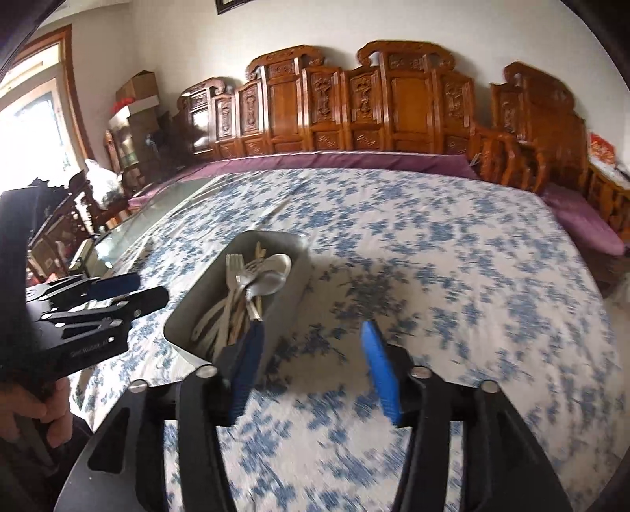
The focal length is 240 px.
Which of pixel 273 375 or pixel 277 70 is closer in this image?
pixel 273 375

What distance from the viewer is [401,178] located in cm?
57.1

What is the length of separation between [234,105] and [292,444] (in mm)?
1724

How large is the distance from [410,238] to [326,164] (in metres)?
0.775

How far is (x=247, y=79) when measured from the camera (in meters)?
1.161

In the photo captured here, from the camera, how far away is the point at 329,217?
1.514 ft

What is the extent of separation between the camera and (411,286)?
305 millimetres

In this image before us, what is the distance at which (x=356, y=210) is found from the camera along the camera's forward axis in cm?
46.7

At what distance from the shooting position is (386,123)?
1.049 m

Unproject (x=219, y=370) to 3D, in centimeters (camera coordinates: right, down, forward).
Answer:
(-3.6, 4.0, 8.2)

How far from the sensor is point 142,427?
0.159 feet

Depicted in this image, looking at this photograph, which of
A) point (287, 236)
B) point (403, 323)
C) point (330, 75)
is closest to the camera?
point (403, 323)

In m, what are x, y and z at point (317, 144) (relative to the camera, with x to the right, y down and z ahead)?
(0.024, -0.683, 1.244)

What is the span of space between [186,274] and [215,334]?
17.8 cm

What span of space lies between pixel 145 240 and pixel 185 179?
0.997 metres

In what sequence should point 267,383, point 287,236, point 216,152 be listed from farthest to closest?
point 216,152 → point 287,236 → point 267,383

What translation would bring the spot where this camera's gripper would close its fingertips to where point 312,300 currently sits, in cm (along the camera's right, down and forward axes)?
(-0.2, 0.8, 18.4)

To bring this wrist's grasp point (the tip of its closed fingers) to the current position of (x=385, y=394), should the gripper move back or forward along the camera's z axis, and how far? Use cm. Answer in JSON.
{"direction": "back", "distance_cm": 4.9}

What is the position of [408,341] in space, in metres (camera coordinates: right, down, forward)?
(0.106, 0.084, 0.247)

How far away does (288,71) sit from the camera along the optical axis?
1.059 m

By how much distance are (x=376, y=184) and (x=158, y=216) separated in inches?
25.31

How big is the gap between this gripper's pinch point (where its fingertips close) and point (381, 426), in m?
0.139

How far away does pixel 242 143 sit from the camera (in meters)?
1.395

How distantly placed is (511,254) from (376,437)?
0.361 meters

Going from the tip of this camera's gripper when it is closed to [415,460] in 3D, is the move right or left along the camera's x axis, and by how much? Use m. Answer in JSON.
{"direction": "right", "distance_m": 0.025}

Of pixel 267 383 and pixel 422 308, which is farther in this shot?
pixel 422 308
